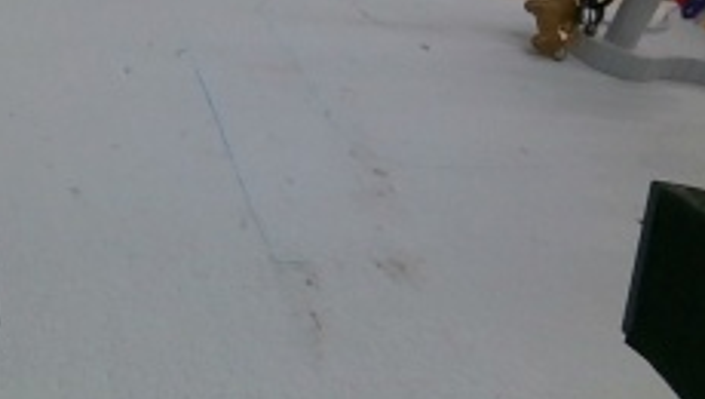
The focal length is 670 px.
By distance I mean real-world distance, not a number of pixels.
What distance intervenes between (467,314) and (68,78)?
0.19 meters

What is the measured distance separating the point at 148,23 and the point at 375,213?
0.16 metres

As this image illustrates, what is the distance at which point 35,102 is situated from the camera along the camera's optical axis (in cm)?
25.0

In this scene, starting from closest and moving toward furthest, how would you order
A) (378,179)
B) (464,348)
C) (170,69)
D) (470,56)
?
(464,348), (378,179), (170,69), (470,56)

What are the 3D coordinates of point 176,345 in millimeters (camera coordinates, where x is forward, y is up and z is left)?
(183, -41, 50)

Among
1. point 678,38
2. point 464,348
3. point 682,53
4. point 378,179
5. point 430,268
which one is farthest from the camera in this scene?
point 678,38

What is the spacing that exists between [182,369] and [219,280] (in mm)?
36

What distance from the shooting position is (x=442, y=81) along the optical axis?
0.36 meters

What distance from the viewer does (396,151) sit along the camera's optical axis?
29.6 cm

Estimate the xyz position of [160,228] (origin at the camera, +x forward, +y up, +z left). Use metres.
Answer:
(0.217, -0.010, 0.064)

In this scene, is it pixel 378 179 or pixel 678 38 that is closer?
pixel 378 179

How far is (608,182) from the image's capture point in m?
0.33

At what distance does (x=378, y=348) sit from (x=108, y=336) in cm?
8.0

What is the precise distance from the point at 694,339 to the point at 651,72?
0.39 m

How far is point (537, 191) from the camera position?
0.989 feet

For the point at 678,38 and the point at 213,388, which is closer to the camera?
the point at 213,388

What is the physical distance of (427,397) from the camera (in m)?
0.20

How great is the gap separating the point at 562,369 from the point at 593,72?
258 mm

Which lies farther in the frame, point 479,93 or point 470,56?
point 470,56

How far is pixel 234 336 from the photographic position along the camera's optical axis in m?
0.19

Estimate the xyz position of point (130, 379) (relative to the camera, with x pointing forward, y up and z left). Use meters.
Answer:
(0.170, -0.047, 0.059)

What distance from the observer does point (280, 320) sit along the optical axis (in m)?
0.20

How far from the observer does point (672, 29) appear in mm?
497
